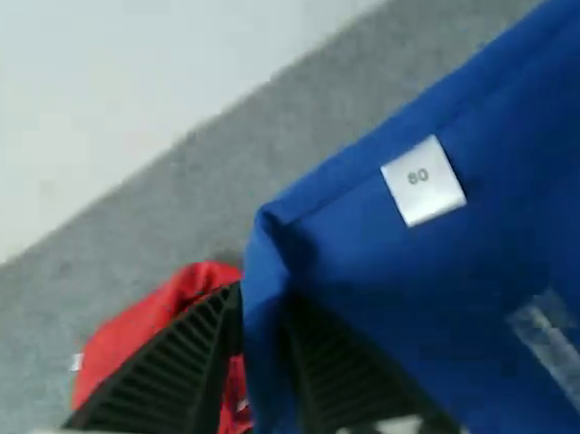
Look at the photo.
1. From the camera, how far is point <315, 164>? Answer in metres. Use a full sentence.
Measured from the camera, point <315, 164> is 0.381 metres away.
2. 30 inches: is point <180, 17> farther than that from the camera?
No
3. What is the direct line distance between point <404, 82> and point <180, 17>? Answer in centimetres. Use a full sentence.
The vector from point <404, 82> to point <180, 17> has a length of 19.9 centimetres.
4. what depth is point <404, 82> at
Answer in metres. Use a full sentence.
The depth of point <404, 82> is 0.375 metres.
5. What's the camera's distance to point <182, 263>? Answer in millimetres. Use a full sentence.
The estimated depth of point <182, 263> from the camera is 401 millimetres.
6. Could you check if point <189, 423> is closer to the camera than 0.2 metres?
Yes
